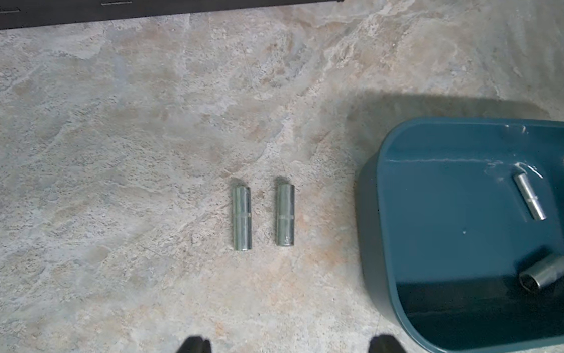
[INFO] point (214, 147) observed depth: 28.9 centimeters
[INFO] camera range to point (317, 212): 29.6 centimeters
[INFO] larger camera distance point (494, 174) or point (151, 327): Point (494, 174)
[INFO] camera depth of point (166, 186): 27.4 centimeters
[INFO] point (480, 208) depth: 32.6 centimeters
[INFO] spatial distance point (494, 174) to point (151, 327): 33.7 centimeters
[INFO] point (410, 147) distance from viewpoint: 30.5 centimeters
